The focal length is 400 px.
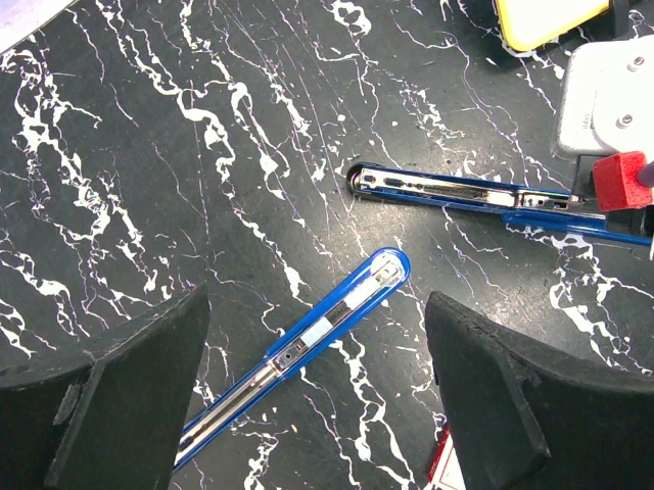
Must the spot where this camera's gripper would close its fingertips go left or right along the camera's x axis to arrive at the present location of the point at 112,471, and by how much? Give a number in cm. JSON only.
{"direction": "left", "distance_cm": 4.1}

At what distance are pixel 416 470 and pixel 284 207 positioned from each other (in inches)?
10.27

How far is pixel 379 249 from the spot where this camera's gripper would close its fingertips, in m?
0.22

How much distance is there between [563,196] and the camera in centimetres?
31.9

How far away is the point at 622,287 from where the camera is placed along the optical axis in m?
0.34

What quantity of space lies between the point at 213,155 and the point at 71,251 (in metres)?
0.17

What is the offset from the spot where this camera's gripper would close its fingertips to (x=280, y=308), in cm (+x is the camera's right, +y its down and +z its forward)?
(-3.4, 3.7, 21.7)

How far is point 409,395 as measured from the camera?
35.2cm

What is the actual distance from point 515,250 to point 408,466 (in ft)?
0.69

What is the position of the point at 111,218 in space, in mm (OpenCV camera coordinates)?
(-201, -28, 386)

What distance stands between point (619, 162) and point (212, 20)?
14.96 inches

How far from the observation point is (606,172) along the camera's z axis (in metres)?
0.13

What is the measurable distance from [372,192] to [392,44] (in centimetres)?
14.5

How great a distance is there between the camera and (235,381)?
0.37 metres

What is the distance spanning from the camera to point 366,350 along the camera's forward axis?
357 millimetres

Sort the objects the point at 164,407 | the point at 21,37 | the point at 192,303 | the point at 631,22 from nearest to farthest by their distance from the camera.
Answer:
1. the point at 164,407
2. the point at 192,303
3. the point at 631,22
4. the point at 21,37

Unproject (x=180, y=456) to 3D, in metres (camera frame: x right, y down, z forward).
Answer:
(-0.121, 0.182, 0.345)

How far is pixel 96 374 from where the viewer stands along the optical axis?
75 millimetres

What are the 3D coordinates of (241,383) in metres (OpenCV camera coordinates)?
(-0.068, 0.118, 0.347)

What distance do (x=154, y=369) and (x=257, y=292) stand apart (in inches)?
10.55

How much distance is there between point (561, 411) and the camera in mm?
64

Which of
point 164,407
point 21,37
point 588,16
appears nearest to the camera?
point 164,407

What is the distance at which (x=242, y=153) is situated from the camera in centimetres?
37.7

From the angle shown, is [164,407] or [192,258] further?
[192,258]

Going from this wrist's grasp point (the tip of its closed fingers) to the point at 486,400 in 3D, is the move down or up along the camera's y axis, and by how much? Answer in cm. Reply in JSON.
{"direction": "down", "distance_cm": 1.7}

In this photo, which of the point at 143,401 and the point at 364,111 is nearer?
the point at 143,401
